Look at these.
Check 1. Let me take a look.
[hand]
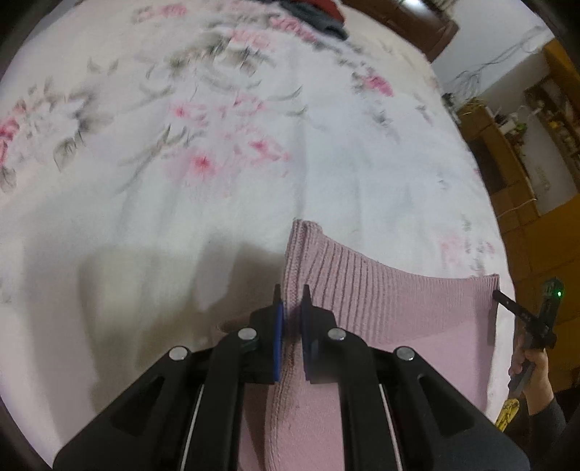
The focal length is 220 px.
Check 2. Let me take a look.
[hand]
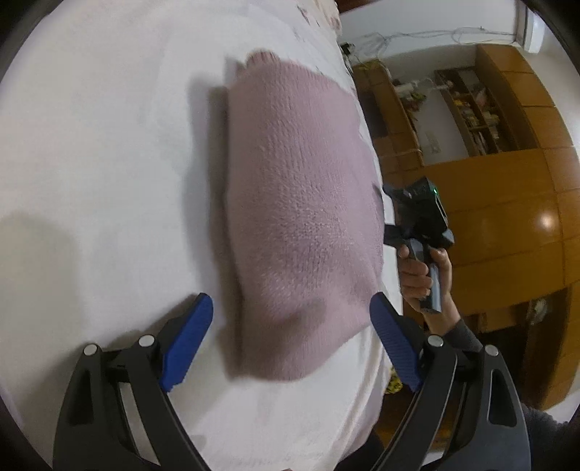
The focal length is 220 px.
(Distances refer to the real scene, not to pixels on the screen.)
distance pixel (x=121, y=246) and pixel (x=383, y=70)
About 225.9 cm, straight-line.

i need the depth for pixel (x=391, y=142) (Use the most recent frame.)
148.5 cm, roughly.

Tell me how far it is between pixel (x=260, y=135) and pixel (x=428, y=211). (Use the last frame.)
Around 24.9 cm, point to point.

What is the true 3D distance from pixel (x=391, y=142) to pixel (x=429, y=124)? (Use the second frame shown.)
The distance is about 86.5 cm.

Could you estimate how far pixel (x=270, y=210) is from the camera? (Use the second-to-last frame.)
Close to 18.3 cm.

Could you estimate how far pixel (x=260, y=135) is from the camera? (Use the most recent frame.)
9.7 cm from the camera.

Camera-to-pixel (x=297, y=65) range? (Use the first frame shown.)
It's roughly 29.0 cm from the lens.

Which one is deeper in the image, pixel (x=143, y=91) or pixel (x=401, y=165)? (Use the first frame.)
I'd go with pixel (x=401, y=165).

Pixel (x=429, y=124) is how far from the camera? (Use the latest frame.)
177.5 cm or so.

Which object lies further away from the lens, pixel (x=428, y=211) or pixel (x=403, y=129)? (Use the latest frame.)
Pixel (x=403, y=129).

